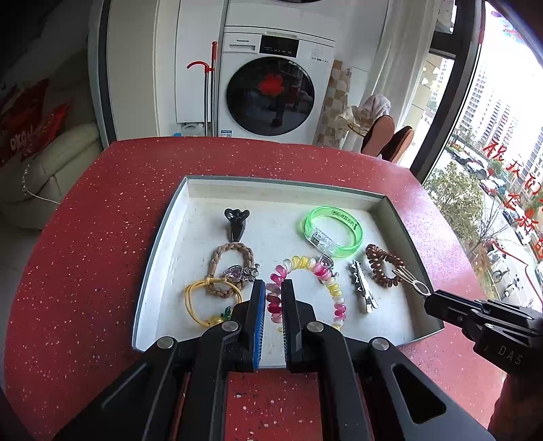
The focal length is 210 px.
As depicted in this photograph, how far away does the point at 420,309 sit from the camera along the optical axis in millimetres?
190

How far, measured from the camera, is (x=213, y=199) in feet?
0.879

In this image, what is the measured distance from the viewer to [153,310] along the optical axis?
15.4cm

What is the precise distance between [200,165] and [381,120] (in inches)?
30.93

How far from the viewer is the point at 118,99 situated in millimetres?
628

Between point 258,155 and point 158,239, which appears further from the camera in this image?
point 258,155

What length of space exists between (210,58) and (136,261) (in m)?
0.997

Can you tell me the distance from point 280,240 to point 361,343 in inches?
6.83

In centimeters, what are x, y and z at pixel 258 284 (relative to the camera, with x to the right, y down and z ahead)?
(-0.9, 2.9, 11.5)

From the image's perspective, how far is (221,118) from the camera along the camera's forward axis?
1.083 m

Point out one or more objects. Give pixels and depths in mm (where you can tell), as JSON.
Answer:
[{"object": "washing machine", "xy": [271, 84], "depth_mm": 937}, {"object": "white tray", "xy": [288, 193], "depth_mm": 273}, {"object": "green bangle", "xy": [334, 233]}, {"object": "brown spiral hair tie", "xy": [379, 266]}, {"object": "yellow cord tie", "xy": [210, 301]}, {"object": "silver clip", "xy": [363, 288], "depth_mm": 202}]

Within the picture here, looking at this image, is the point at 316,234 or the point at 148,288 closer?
the point at 148,288

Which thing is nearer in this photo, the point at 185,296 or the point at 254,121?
the point at 185,296

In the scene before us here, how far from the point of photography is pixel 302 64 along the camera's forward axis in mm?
851

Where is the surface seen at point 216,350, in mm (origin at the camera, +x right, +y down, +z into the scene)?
(-20, 42, 64)

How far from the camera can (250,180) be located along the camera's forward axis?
257 millimetres

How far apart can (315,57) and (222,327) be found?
4.118 feet

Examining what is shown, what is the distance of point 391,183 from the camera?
387 millimetres
